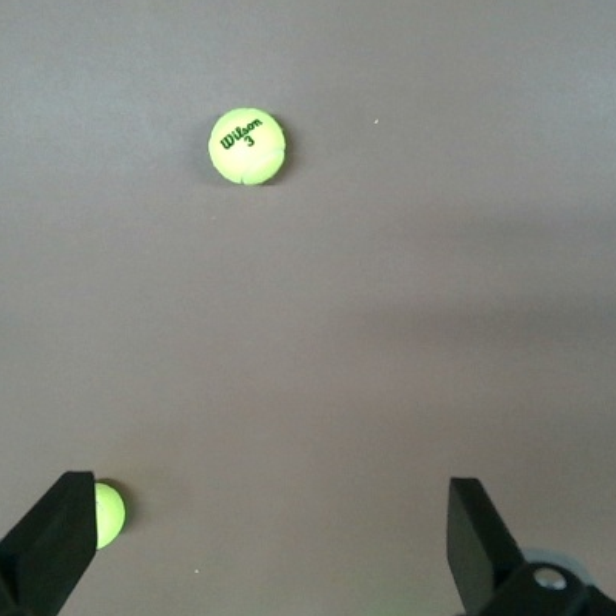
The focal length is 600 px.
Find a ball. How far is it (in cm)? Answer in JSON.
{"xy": [246, 138], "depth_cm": 52.0}
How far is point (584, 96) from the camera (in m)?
0.562
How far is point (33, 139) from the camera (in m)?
0.586
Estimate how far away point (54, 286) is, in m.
0.617
